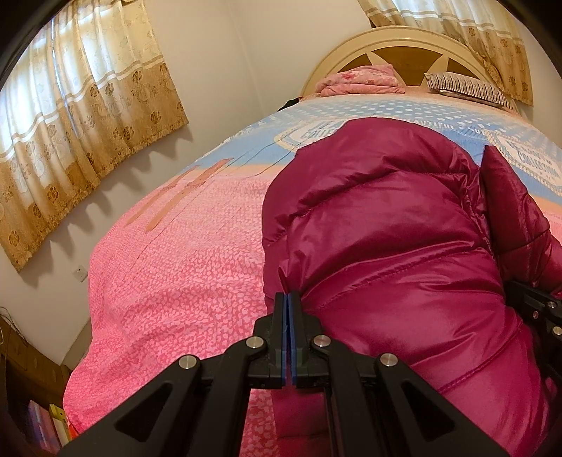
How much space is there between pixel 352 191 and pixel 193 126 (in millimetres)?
1677

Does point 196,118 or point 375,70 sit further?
point 196,118

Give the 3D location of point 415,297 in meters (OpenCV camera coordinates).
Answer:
(0.066, 0.028, 0.091)

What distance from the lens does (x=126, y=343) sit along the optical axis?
0.613 feet

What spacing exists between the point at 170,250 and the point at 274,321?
24.5 centimetres

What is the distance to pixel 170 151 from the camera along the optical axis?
127.8cm

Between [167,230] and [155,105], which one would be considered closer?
[167,230]

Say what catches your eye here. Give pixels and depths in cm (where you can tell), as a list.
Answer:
- shiny magenta puffer jacket (386, 229): 10.5 cm
- striped pillow (467, 88)
- headboard (404, 46)
- folded pink blanket (358, 79): 98.5 cm

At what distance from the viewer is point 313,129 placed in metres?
0.54

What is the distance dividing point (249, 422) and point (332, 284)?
0.364 feet

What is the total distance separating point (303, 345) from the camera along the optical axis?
0.07m

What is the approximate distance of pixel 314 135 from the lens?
49.0 centimetres

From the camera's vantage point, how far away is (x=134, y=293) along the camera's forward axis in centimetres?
23.2

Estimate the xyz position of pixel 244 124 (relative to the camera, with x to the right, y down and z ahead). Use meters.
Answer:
(-0.369, -1.113, 1.810)

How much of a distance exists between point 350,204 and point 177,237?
0.26 meters

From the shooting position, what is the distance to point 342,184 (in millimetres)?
124

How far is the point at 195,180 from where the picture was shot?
45.7cm

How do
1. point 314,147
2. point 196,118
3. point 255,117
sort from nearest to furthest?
point 314,147
point 196,118
point 255,117
